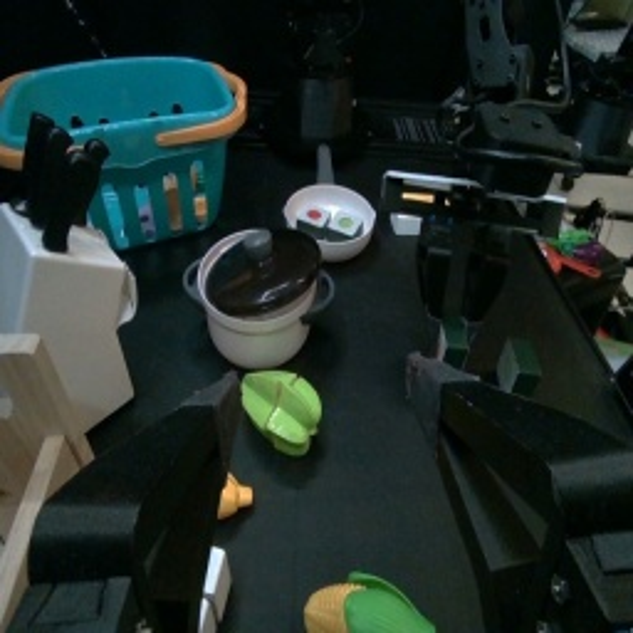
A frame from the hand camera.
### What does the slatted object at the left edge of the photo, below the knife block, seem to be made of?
Wood

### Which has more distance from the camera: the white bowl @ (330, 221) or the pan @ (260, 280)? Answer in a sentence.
In terms of distance to the camera, between the pan @ (260, 280) and the white bowl @ (330, 221) the larger belongs to the white bowl.

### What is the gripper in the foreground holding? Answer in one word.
Nothing

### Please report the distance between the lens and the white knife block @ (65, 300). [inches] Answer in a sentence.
The white knife block @ (65, 300) appears at a camera distance of 11.5 in.

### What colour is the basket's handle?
Orange

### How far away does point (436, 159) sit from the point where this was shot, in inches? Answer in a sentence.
In this image, the depth of point (436, 159) is roughly 27.8 in.

